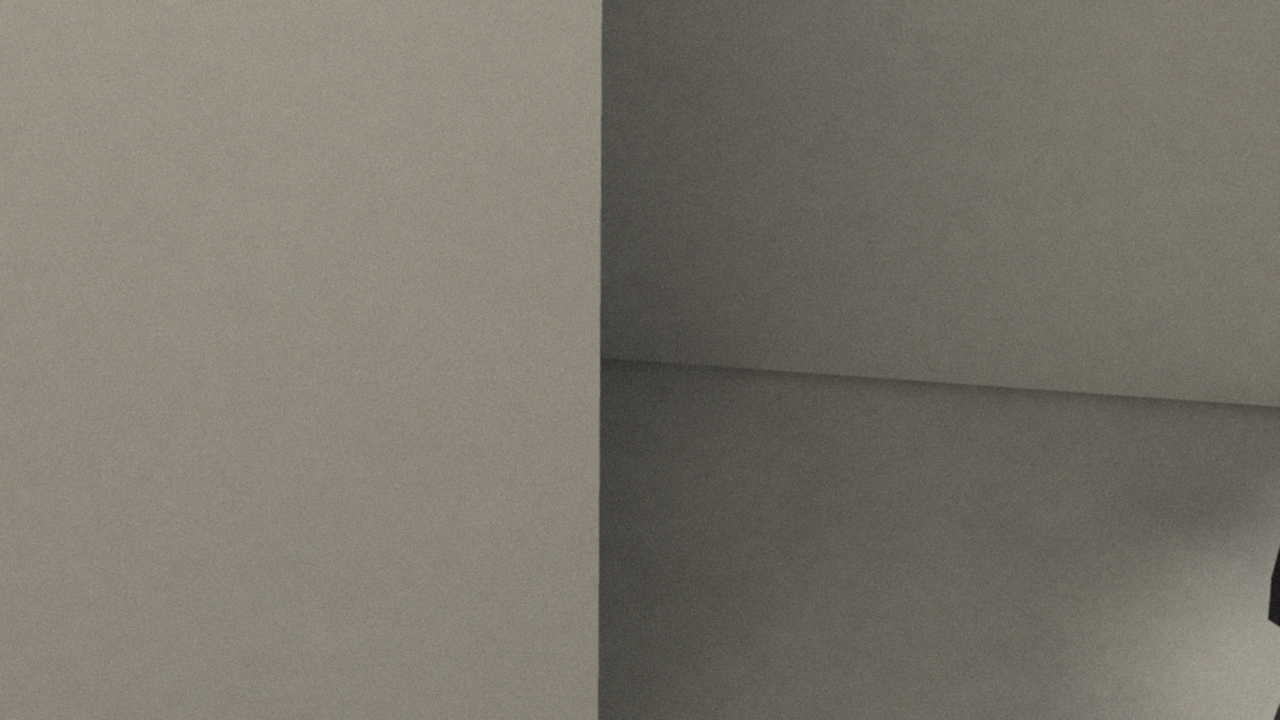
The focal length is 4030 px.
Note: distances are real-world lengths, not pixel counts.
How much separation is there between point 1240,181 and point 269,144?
1.841 ft

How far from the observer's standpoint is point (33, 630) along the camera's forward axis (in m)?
1.29

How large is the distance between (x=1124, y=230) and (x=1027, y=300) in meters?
0.06

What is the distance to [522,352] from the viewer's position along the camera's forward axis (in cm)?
120.7

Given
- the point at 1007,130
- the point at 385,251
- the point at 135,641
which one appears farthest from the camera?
the point at 1007,130

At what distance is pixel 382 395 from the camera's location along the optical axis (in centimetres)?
121.8

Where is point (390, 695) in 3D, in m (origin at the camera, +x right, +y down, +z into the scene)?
(-0.082, 0.110, 1.322)

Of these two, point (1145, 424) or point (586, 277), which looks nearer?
point (586, 277)

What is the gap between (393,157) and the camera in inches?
45.12

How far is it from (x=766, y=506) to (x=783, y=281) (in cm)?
9.3

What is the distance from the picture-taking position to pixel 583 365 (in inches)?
47.72

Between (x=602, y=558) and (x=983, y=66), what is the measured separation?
0.25m

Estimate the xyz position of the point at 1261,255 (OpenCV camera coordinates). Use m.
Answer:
(0.249, -0.042, 1.614)

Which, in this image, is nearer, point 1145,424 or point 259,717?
point 259,717

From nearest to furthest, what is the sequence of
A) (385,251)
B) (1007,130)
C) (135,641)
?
1. (385,251)
2. (135,641)
3. (1007,130)

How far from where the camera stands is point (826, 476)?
1.65 metres

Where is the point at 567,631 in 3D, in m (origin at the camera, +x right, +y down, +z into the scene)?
(-0.023, 0.088, 1.303)

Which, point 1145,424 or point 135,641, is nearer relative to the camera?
point 135,641

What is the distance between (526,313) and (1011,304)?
489mm

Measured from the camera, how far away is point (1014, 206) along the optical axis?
1.61 meters

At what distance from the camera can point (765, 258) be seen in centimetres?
164.0

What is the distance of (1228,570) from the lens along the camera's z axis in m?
1.62

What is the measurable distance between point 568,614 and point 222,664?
0.375ft
